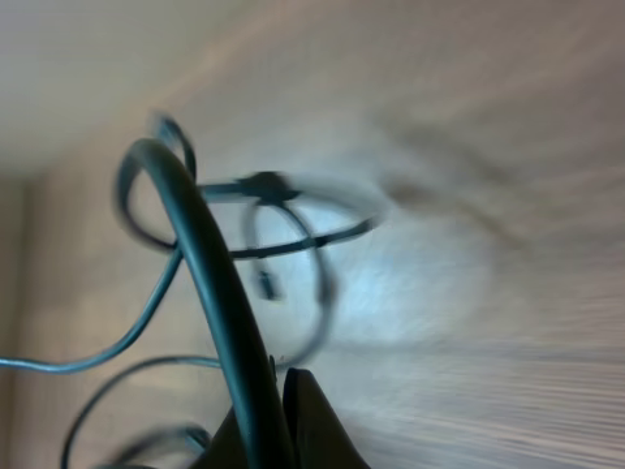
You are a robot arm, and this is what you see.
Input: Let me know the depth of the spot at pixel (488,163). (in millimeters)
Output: That's 258 mm.
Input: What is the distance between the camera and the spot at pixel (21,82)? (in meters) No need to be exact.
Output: Roughly 0.52 m.
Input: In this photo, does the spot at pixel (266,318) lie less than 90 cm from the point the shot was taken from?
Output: yes
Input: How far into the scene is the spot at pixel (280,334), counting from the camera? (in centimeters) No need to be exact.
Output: Approximately 35 cm.
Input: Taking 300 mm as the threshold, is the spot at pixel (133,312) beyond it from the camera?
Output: yes
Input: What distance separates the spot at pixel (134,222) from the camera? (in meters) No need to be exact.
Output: Roughly 0.51 m.
